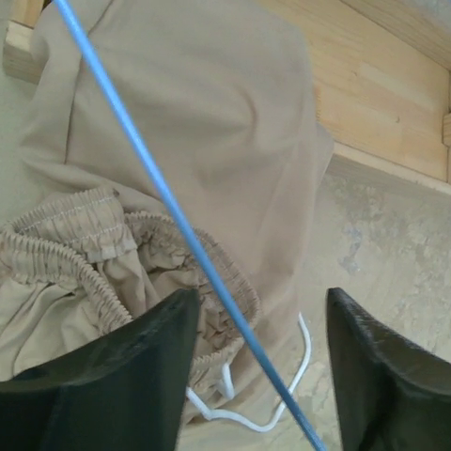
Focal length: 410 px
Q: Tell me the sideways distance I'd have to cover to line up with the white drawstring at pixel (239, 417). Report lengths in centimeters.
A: left: 2.7 centimeters
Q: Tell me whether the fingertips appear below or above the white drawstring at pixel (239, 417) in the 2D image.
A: above
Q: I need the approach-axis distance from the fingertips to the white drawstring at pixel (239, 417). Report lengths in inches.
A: about 1.0 inches
